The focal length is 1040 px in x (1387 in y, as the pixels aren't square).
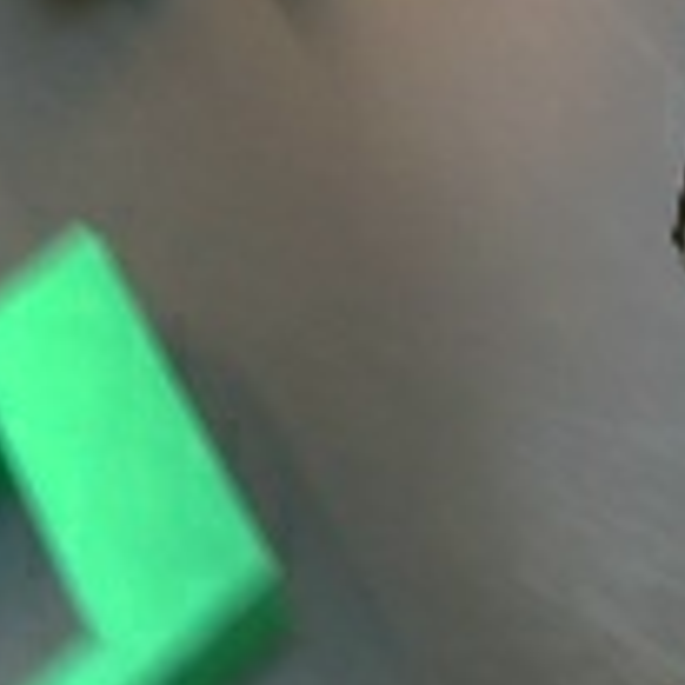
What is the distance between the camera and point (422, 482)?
0.211 metres

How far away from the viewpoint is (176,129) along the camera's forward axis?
0.789 feet

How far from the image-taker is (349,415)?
21.6 centimetres

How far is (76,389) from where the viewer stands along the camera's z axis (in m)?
0.188

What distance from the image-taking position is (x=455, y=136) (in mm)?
237

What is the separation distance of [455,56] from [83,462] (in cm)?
11.5

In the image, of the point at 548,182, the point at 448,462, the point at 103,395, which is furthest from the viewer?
the point at 548,182

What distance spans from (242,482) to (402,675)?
0.043m

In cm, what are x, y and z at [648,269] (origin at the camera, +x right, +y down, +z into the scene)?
(6.8, -1.2, 22.5)

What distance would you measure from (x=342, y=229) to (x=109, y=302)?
2.28 inches

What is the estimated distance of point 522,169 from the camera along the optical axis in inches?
9.21

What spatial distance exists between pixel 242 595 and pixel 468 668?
4.9cm

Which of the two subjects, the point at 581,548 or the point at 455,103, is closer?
the point at 581,548

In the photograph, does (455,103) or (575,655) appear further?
(455,103)

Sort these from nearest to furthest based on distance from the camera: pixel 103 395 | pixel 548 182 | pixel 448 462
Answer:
pixel 103 395 < pixel 448 462 < pixel 548 182

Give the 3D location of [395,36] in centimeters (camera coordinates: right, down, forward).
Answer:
(1.3, -5.6, 24.7)

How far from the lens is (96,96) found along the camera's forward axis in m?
0.244

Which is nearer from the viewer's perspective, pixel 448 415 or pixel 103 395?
pixel 103 395

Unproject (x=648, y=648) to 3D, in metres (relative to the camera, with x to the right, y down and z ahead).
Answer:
(0.059, 0.044, 0.199)

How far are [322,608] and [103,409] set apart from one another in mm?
51

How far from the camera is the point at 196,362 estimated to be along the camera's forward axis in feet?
0.727

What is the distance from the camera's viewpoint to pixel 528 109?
239mm

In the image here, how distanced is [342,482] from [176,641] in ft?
0.162
